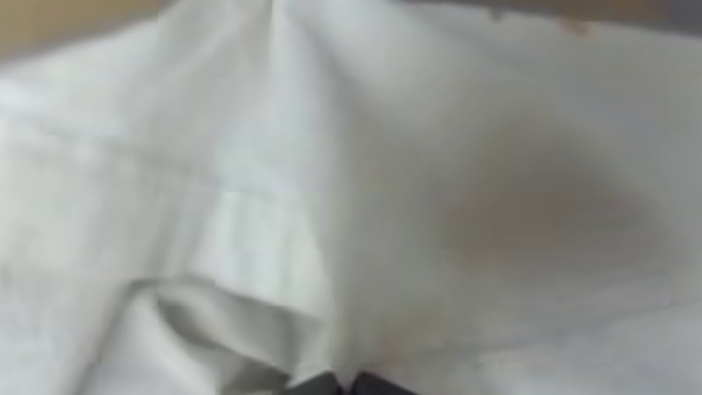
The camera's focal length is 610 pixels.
Input: Guess how far the spot at (x=52, y=280) is from the lens.
(1) 32.0 centimetres (2) 14.6 centimetres
Output: 2
Input: Estimate the camera's range to the spot at (x=123, y=152).
(1) 167.2 centimetres (2) 76.3 centimetres (3) 34.9 centimetres (4) 15.9 centimetres
Output: 4
Input: Tell me if the spot at (x=9, y=128) is beyond 30 centimetres from the camera.
(1) Yes (2) No
Output: 2
Input: Less than 30 centimetres from the camera: is that where the spot at (x=4, y=32) is?
(1) Yes (2) No
Output: 1
Input: How far does the spot at (x=29, y=11) lie from the point of view of this shot?
(1) 14.6 centimetres (2) 6.8 centimetres
Output: 1
Input: Roughly how far is the spot at (x=9, y=128) from the spot at (x=52, y=280) in the actual scene?
(1) 31.0 centimetres (2) 8.1 centimetres (3) 4.1 centimetres (4) 15.8 centimetres
Output: 3
